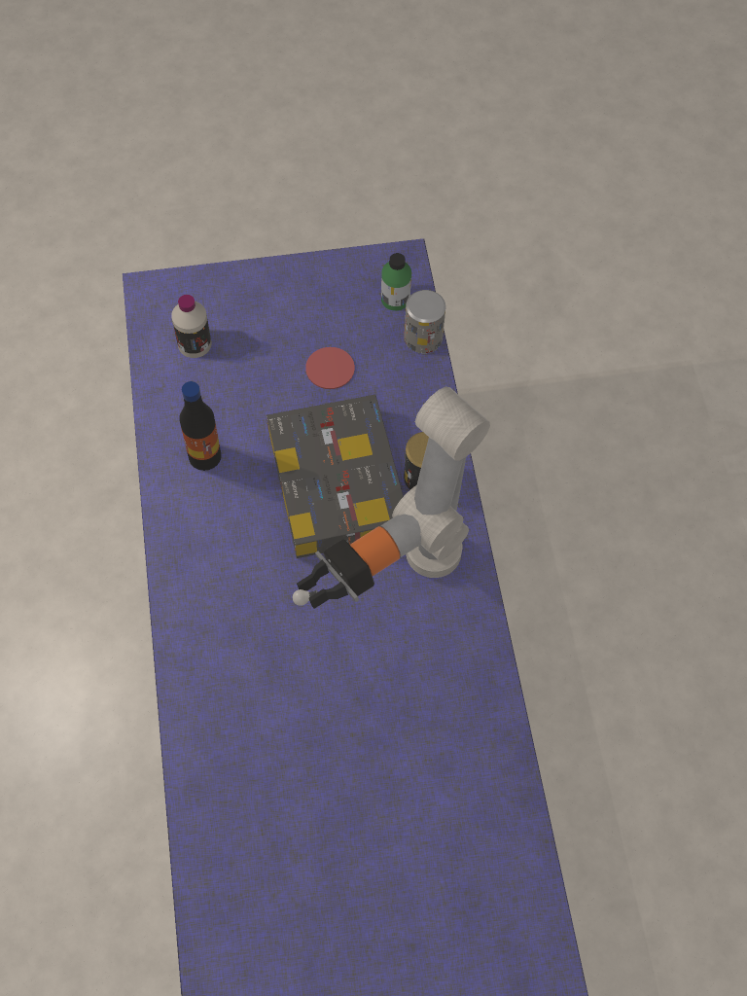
Could you check if the box at <334, 472> is closer to the camera than 1 metre? Yes or no? Answer: no
What's the depth of the bottle at <396, 282> in this frame? [m] Answer: 2.42
Depth to the coaster at <330, 368>, please. [m] Answer: 2.44
Which of these two is further from the camera: pixel <561, 245>, pixel <383, 463>? Answer: pixel <561, 245>
Does the gap between the lens and pixel <311, 325> exceed 1.6 metres? Yes or no? Answer: yes
